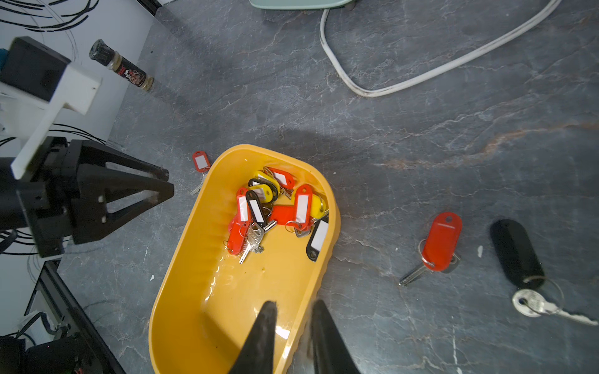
what's the forward distance to the round-headed black-tagged key near x=521, y=265 from the fingertips along the tool axis
Give it in centimeters. -> ~5.4 centimeters.
Right or left: which way to slide the gripper toward the round-headed black-tagged key near x=521, y=265? -> Right.
